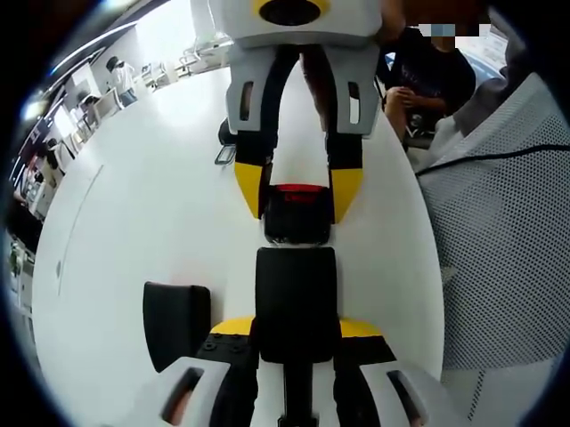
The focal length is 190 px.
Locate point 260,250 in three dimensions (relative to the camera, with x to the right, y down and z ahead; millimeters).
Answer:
(-22, 14, 122)

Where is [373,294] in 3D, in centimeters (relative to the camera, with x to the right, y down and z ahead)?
(6.2, 5.1, 13.2)

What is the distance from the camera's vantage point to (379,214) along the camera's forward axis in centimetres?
16.3

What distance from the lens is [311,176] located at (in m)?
0.18

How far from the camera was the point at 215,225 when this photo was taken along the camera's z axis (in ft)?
0.52

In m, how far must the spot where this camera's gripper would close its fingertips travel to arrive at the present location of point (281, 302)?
0.03

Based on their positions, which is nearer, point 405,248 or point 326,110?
point 326,110

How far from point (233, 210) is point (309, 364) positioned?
13.9 centimetres

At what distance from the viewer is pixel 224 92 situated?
0.29 meters

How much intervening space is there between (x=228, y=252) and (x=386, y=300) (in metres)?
0.13

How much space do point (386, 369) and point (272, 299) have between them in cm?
7.1

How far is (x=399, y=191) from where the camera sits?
17.6 cm

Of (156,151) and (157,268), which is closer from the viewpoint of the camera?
(157,268)

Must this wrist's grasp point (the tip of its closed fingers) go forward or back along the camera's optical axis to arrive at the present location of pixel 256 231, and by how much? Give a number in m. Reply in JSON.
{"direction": "forward", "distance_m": 0.040}

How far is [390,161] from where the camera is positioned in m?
0.20

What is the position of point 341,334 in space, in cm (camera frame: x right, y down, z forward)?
(2.4, 5.4, 8.4)

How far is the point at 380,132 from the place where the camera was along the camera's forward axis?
8.78 inches

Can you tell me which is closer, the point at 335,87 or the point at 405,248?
the point at 335,87

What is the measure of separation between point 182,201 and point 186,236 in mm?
43

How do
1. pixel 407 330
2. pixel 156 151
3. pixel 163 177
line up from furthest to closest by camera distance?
pixel 156 151 → pixel 163 177 → pixel 407 330

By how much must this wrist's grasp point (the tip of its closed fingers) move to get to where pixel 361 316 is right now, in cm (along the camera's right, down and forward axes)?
(4.7, 0.7, 1.0)

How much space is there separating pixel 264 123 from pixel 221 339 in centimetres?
13.3

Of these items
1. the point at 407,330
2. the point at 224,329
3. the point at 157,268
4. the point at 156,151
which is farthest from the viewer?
the point at 156,151

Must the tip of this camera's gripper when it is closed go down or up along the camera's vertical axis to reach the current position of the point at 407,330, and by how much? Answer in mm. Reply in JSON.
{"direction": "down", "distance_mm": 24}

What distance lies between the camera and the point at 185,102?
0.29 meters

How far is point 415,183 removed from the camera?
181mm

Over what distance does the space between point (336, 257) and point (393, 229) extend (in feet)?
0.20
